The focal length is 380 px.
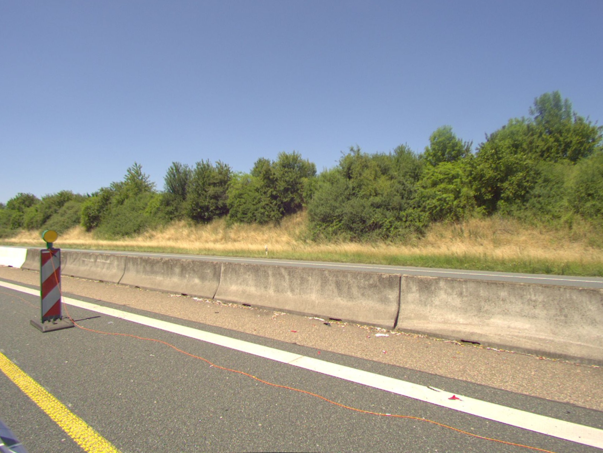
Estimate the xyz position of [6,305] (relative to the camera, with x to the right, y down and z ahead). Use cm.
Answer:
(-596, 155, 729)

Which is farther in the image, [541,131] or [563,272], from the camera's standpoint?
[541,131]

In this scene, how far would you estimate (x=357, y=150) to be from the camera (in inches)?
1409

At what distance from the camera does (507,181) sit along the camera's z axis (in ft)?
86.7

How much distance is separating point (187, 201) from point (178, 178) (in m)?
3.22

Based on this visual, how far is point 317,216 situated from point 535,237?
16.8 m

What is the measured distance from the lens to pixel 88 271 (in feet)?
37.2

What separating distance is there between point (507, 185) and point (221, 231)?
27296 millimetres

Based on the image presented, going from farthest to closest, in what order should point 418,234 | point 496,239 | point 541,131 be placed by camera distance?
point 541,131 → point 418,234 → point 496,239

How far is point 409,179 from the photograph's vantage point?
3041cm

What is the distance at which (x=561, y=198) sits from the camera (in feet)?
83.0

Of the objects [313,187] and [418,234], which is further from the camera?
[313,187]

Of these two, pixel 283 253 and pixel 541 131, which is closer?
pixel 283 253

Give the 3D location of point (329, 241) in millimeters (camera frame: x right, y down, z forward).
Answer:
(2218, 1124, 30308)

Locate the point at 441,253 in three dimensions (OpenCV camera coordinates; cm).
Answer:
(823, 156, 2274)

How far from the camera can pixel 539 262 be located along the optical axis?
19.3 metres

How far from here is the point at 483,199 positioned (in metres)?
27.6

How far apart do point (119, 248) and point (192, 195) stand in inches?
402

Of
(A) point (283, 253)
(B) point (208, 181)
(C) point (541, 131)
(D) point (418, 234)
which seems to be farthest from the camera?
(B) point (208, 181)

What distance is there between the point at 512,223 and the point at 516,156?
179 inches

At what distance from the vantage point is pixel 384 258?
23.6 m

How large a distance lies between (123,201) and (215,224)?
2216 centimetres

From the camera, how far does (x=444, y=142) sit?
3836 centimetres
